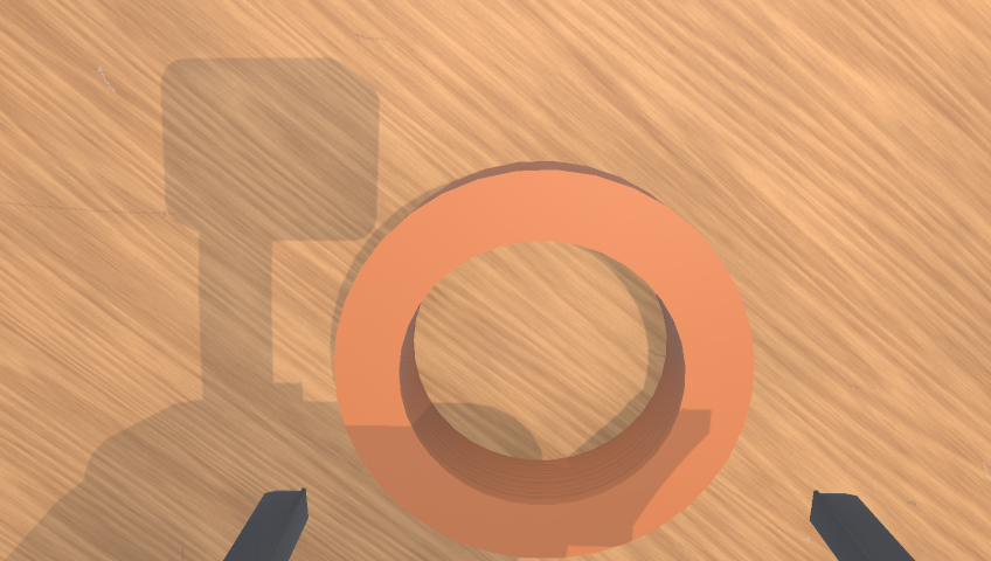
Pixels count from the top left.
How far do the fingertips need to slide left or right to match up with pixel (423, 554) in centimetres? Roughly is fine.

4 centimetres to the left

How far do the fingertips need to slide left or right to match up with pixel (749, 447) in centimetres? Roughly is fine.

7 centimetres to the right

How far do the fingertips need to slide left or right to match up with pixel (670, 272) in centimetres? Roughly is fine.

3 centimetres to the right

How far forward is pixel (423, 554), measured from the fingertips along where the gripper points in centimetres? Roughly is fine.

about 8 centimetres

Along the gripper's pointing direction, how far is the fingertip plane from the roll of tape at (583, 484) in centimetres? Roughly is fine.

about 6 centimetres

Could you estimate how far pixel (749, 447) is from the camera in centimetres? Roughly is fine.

about 20 centimetres

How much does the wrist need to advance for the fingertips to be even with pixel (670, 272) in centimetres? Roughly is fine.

about 5 centimetres

